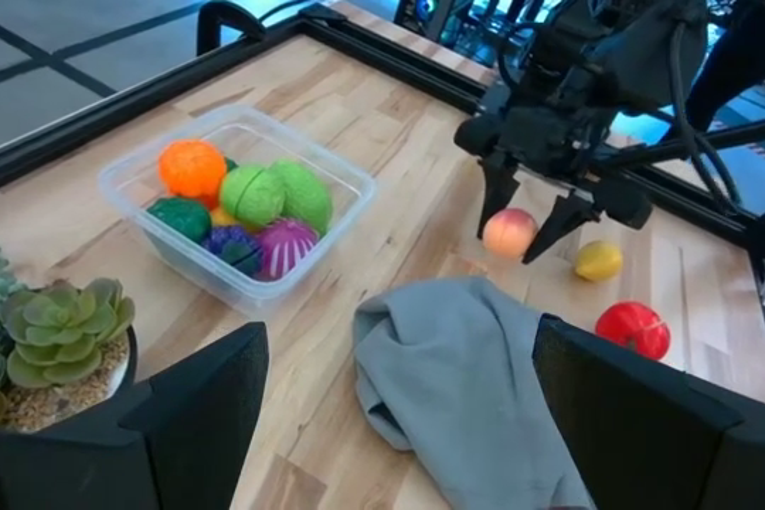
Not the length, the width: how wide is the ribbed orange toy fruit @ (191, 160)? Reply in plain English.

Measured across, the ribbed orange toy fruit @ (191, 160) comes to 51 mm.

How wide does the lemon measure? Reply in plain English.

For the lemon, the width is 47 mm.

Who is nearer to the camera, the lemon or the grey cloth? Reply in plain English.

Of the lemon and the grey cloth, nearest the camera position is the grey cloth.

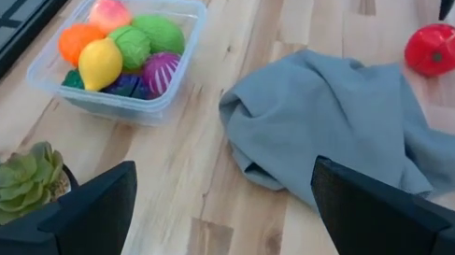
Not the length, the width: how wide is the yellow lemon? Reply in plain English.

Measured across, the yellow lemon comes to 44 mm.

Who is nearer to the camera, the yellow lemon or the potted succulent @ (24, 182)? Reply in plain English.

Of the yellow lemon and the potted succulent @ (24, 182), nearest the camera position is the potted succulent.

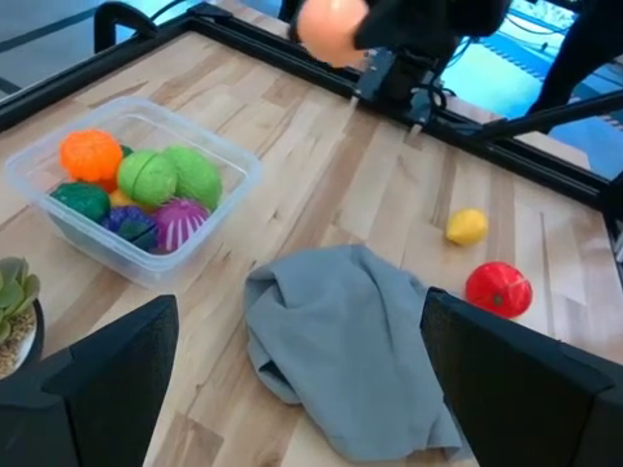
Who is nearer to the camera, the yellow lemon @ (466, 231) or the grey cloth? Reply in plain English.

Of the yellow lemon @ (466, 231) and the grey cloth, nearest the camera position is the grey cloth.

